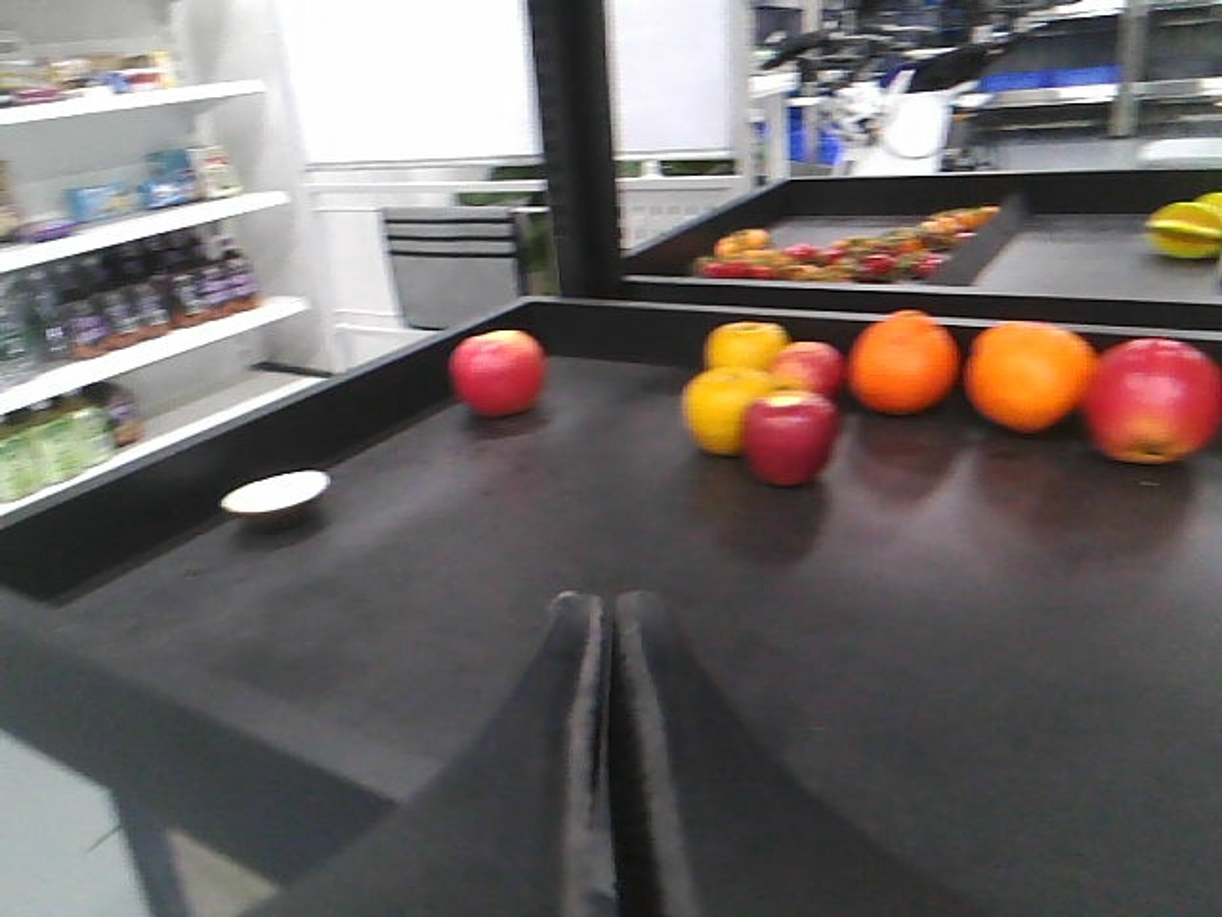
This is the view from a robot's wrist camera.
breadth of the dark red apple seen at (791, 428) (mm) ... 73
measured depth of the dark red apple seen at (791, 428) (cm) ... 75.3
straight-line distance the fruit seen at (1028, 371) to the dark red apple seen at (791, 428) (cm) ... 21.3
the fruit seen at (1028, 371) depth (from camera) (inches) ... 31.2
